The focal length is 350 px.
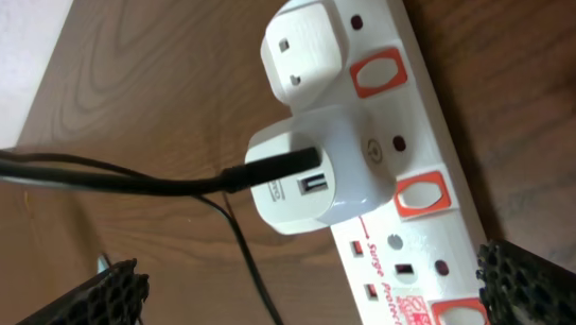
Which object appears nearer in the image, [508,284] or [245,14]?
[508,284]

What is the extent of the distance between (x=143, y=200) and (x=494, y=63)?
386 mm

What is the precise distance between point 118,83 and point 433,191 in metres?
0.37

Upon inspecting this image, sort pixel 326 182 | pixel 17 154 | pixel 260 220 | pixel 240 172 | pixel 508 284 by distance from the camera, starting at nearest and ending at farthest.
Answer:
pixel 508 284
pixel 240 172
pixel 326 182
pixel 260 220
pixel 17 154

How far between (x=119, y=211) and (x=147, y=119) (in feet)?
0.61

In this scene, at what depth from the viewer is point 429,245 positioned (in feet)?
0.47

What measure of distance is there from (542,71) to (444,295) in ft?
0.32

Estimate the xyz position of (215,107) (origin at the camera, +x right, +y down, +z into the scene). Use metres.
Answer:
(-0.056, -0.043, 0.271)

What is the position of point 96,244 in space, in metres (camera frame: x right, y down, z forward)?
(-0.332, 0.142, 0.604)

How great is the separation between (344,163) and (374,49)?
5.4 centimetres

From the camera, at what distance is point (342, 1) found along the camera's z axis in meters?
0.14

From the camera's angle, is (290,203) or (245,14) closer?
(290,203)

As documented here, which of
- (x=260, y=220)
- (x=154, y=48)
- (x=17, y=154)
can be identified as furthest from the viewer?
(x=17, y=154)

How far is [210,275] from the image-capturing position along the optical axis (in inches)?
13.23

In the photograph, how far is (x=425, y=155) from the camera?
5.49 inches

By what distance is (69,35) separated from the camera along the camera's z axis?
0.48 metres

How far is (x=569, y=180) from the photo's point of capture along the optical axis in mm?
125

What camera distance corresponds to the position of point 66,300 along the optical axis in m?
0.07

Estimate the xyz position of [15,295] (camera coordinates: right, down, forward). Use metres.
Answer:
(-0.763, 0.372, 0.986)

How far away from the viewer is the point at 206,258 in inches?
13.14

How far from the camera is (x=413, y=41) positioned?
0.14 m

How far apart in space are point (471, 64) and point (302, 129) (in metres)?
0.08

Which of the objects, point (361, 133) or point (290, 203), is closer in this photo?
point (361, 133)
